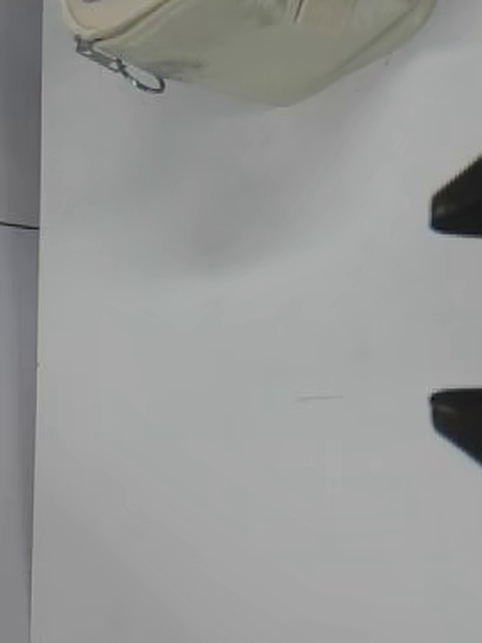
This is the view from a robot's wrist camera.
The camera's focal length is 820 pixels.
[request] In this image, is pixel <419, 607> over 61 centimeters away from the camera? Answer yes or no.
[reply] No
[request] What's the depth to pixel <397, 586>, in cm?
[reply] That's 37.9 centimeters.
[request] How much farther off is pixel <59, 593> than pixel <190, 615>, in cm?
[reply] Something like 10.4 centimeters.
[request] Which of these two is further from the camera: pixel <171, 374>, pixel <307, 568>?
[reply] That would be pixel <171, 374>.
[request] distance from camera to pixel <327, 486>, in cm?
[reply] It's about 41.3 centimeters away.
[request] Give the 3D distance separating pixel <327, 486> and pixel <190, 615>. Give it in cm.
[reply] That's roughly 13.6 centimeters.
